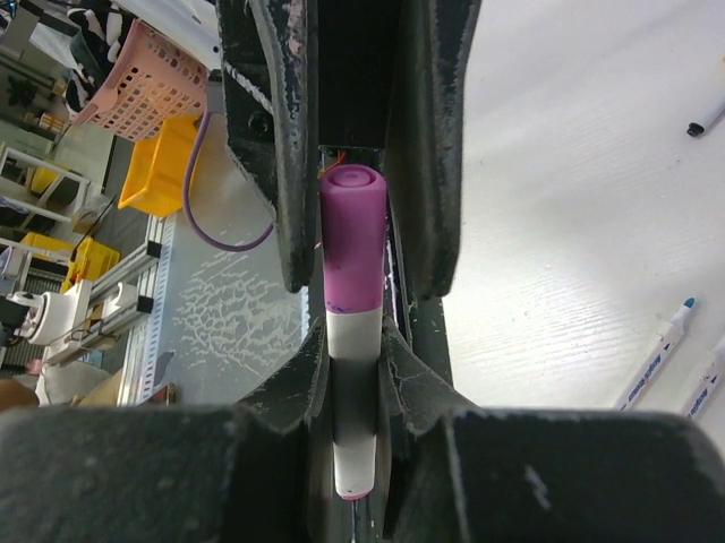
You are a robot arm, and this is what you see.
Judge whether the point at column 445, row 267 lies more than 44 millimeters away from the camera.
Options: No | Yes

Yes

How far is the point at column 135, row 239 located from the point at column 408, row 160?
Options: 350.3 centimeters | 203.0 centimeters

350.3 centimeters

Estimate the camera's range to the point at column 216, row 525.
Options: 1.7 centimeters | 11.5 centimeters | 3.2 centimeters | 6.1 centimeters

3.2 centimeters

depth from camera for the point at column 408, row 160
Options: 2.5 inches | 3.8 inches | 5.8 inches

3.8 inches

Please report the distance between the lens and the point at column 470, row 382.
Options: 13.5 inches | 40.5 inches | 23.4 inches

13.5 inches

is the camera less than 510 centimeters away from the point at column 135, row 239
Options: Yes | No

Yes

